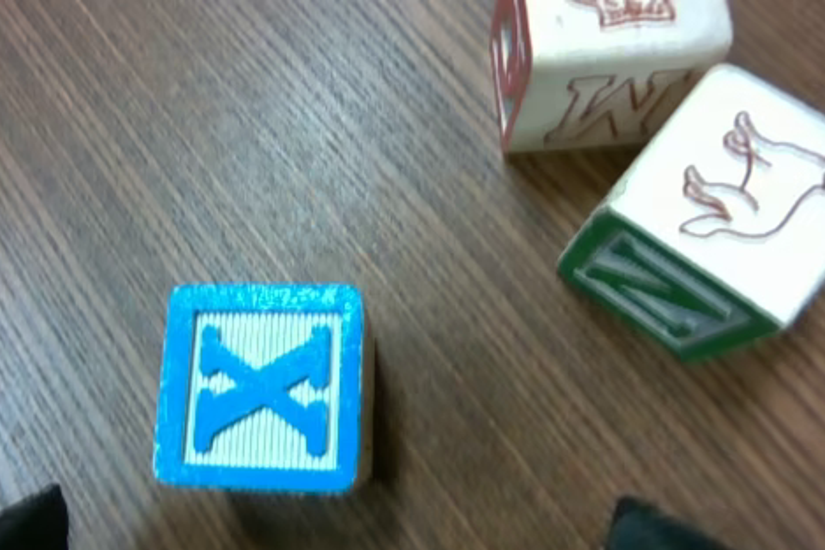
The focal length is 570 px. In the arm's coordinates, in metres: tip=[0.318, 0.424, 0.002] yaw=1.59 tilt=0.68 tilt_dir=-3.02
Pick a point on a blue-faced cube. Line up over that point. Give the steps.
Blue-faced cube: pixel (266, 383)
Spot straight below the gripper: (341, 518)
Error right in the image ~ -0.009 m
Error up in the image ~ 0.021 m
Image right, in the arm's axes = (cos(yaw), sin(yaw)) = (cos(1.59), sin(1.59)) = (-0.019, 1.000)
Image up, in the arm's axes = (-sin(yaw), cos(yaw)) = (-1.000, -0.019)
Move = error right * image right + error up * image up = -0.009 * (-0.019, 1.000) + 0.021 * (-1.000, -0.019) = (-0.021, -0.009) m
New position = tip + move = (0.318, 0.424) + (-0.021, -0.009) = (0.297, 0.415) m
Distance to move = sqrt((-0.021)**2 + (-0.009)**2) = 0.023 m
Lined up before moving (within 0.02 m)? 0.023 >= 0.02, so no
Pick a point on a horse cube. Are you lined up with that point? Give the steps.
Horse cube: pixel (713, 243)
Spot straight below the gripper: (341, 518)
Error right in the image ~ 0.055 m
Error up in the image ~ 0.040 m
Image right, in the arm's axes = (cos(yaw), sin(yaw)) = (cos(1.59), sin(1.59)) = (-0.019, 1.000)
Image up, in the arm's axes = (-sin(yaw), cos(yaw)) = (-1.000, -0.019)
Move = error right * image right + error up * image up = 0.055 * (-0.019, 1.000) + 0.040 * (-1.000, -0.019) = (-0.041, 0.054) m
New position = tip + move = (0.318, 0.424) + (-0.041, 0.054) = (0.277, 0.478) m
Distance to move = sqrt((-0.041)**2 + 0.054**2) = 0.068 m
Lined up (within 0.02 m)? 0.068 >= 0.02, so no
